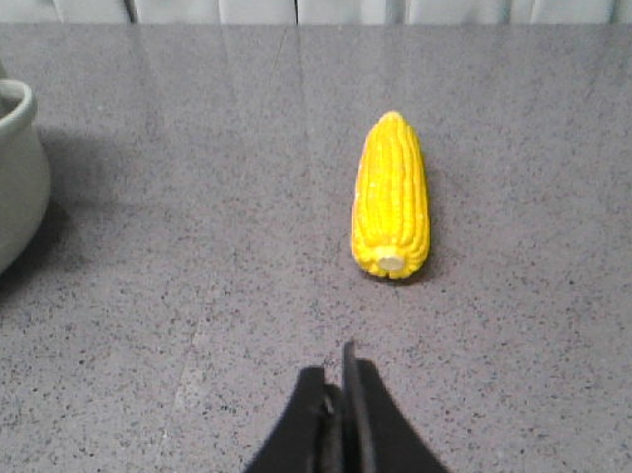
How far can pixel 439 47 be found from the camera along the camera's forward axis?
0.667 m

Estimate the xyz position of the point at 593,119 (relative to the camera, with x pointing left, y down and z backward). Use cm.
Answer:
(-24.6, -10.3, -54.8)

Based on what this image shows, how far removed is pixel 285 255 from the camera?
43.2cm

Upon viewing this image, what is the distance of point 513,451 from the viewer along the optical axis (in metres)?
0.316

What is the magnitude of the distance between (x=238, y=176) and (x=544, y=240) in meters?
0.241

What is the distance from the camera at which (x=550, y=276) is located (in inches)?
16.00

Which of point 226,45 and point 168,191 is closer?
point 168,191

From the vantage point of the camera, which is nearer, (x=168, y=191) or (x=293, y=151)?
(x=168, y=191)

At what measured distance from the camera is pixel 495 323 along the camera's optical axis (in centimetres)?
37.8

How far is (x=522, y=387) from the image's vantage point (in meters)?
0.344

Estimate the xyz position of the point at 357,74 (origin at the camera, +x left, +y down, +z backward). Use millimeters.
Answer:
(-42, -164, -627)

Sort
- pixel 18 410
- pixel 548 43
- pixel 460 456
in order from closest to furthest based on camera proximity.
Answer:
pixel 460 456 < pixel 18 410 < pixel 548 43

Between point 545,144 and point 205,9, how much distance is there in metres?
0.431

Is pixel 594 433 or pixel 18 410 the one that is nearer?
pixel 594 433

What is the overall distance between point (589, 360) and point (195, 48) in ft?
1.704

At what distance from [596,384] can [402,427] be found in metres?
0.297

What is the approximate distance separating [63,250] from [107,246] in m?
0.030

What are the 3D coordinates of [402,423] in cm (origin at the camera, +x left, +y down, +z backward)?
(-1.3, 2.7, -9.0)

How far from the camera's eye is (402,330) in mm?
377

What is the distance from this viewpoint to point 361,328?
380 millimetres

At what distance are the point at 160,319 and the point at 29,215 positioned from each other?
0.113 metres

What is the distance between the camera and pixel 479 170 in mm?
498

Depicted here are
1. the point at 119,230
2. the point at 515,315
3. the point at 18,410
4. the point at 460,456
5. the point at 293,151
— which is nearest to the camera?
the point at 460,456
